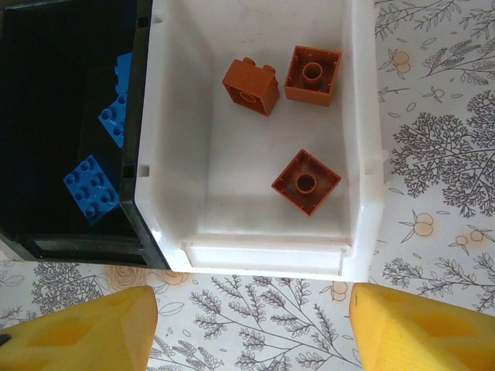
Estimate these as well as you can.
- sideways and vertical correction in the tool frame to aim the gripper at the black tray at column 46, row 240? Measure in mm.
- Left: 139 millimeters, down: 49 millimeters
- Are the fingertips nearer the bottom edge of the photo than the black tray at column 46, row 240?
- Yes
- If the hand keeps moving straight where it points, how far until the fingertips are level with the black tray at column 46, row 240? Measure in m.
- 0.100 meters
